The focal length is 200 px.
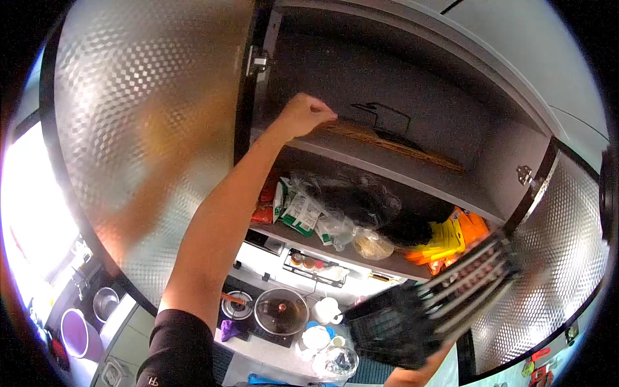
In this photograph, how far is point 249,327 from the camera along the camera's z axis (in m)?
1.00

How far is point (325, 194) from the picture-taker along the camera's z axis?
0.61 meters

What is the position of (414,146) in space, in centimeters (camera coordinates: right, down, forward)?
(29.2, -14.2, 50.1)

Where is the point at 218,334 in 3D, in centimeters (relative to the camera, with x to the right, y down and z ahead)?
(-58.7, 87.5, 92.6)

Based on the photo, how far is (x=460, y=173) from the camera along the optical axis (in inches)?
19.69

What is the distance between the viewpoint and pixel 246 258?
140.4cm

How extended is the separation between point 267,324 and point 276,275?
0.38 metres

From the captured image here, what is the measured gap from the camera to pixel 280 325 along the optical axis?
41.01 inches

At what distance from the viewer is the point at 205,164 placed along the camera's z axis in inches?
17.83

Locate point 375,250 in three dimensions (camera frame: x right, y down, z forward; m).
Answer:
(0.184, 0.156, 0.533)

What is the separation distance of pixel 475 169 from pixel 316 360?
1.20 metres

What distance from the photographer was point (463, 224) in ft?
1.68

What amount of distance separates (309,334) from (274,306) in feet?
1.21

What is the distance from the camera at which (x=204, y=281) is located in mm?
208

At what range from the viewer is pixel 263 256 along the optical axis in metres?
1.48

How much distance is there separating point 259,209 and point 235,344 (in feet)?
3.34
